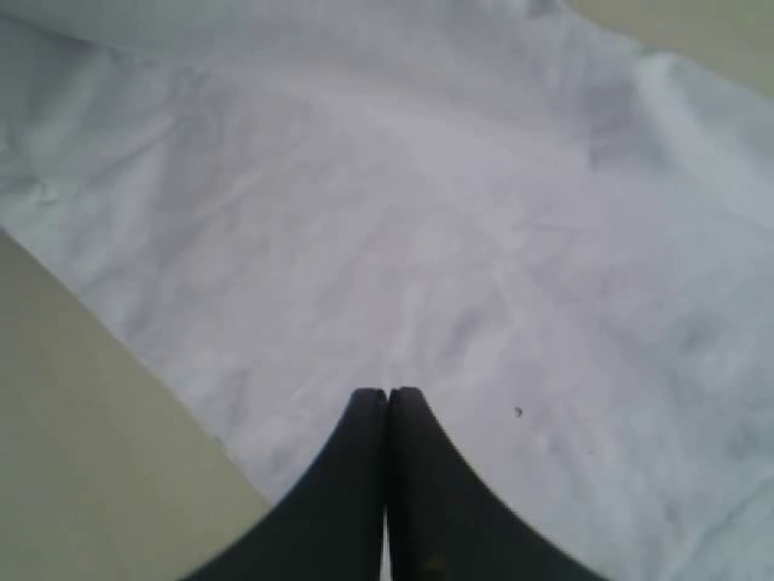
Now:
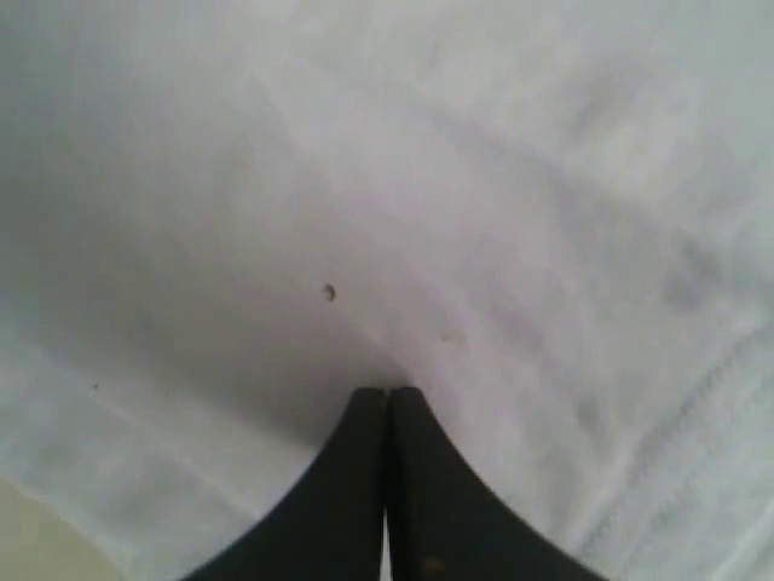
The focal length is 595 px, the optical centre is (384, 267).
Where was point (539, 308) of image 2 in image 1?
[551, 379]
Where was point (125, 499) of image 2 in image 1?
[272, 459]
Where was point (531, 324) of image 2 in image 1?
[545, 388]
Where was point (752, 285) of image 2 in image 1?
[664, 385]
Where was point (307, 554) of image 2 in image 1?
on the gripper
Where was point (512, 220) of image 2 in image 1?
[542, 328]
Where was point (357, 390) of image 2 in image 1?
moved
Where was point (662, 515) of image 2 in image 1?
[604, 508]
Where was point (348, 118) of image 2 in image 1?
[460, 256]
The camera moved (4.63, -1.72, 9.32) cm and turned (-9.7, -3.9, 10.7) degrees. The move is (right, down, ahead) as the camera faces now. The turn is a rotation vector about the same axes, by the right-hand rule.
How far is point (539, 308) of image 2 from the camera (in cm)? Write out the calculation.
Same point in image 1: (551, 379)
Lens distortion: small
Without the rotation = (551, 379) rotated by (9.7, 3.9, -10.7) degrees = (602, 242)
Parallax in y = 242 − 308 = -66 px
Pixels from centre = 242 − 267 = -25 px
Depth = (focal length × move down − pixels from centre × move ahead) / parallax = (595 × (-1.72) − (-25) × 9.32) / (-66) = (-1023.4 − (-233)) / (-66) = -790.4 / (-66) = 12.0 cm
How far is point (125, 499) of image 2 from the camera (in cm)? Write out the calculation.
Same point in image 1: (272, 459)
Lens distortion: small
Without the rotation = (272, 459) rotated by (9.7, 3.9, -10.7) degrees = (344, 365)
Parallax in x = 344 − 125 = 219 px
Pixels from centre = 344 − 384 = -40 px
Depth = (focal length × move right − pixels from centre × move ahead) / parallax = (595 × 4.63 − (-40) × 9.32) / 219 = (2754.85 − (-372.8)) / 219 = 3127.65 / 219 = 14.3 cm
